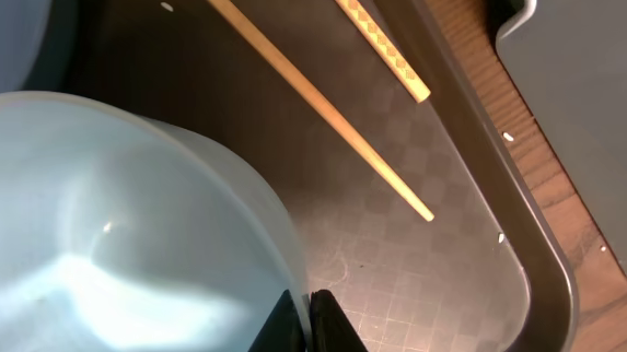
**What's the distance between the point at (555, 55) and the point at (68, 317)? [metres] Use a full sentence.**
The straight-line distance between the point at (555, 55) and the point at (68, 317) is 0.212 metres.

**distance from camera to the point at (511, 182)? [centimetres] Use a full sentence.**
The camera sees the point at (511, 182) at a depth of 16.9 centimetres.

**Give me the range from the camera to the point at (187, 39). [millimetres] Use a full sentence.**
Seen from the camera, the point at (187, 39) lies at a depth of 167 millimetres.

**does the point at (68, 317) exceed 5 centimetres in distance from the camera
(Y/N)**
Y.

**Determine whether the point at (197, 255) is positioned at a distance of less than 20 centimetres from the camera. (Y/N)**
Y.

